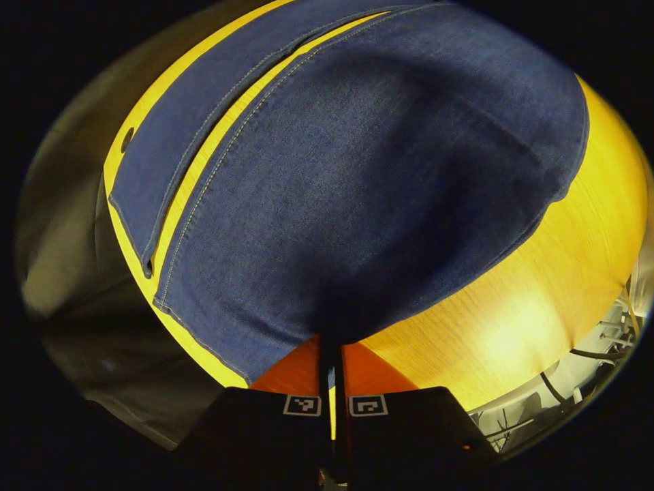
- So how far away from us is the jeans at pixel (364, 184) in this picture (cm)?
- 10.8cm
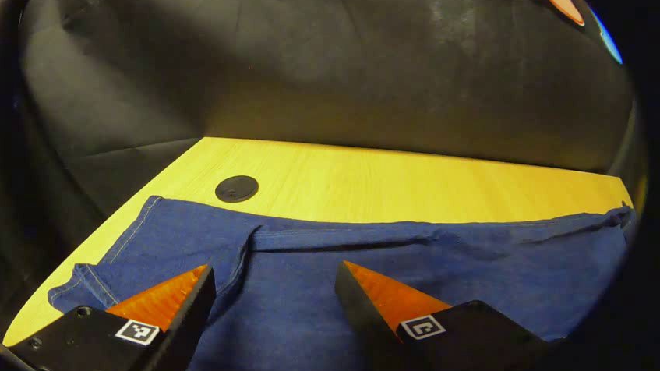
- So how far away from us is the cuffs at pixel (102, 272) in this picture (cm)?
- 14.2cm
